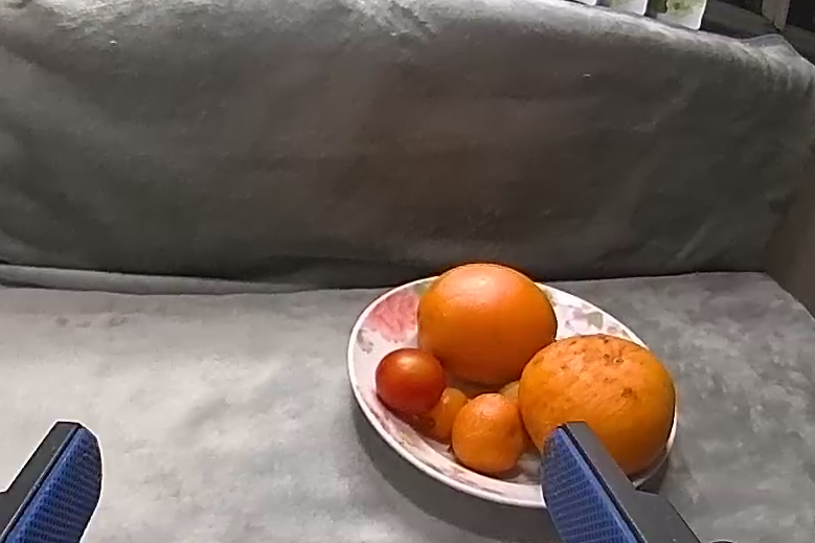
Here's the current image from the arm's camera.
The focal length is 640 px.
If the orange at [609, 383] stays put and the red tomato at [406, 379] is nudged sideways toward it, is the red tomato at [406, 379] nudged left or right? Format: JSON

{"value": "right"}

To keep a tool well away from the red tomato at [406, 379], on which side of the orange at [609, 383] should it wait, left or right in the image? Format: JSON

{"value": "right"}

